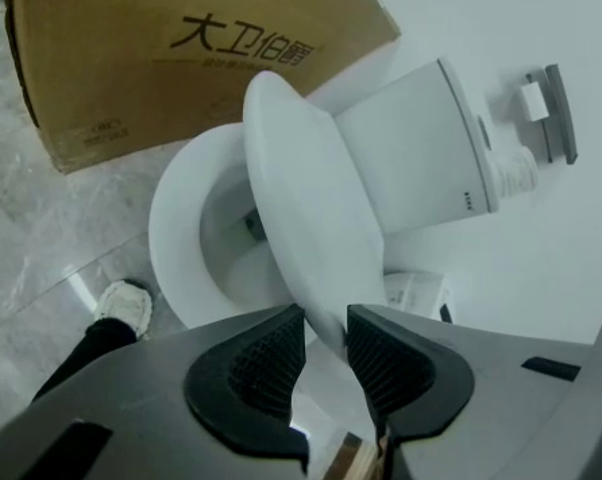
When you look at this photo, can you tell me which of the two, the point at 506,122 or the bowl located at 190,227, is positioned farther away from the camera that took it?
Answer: the point at 506,122
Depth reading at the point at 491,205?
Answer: approximately 33.1 centimetres
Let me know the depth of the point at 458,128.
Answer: approximately 29.8 centimetres
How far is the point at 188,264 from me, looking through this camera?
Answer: approximately 21.1 centimetres
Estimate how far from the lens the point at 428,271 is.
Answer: approximately 79.0 centimetres
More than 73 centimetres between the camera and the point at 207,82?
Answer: no
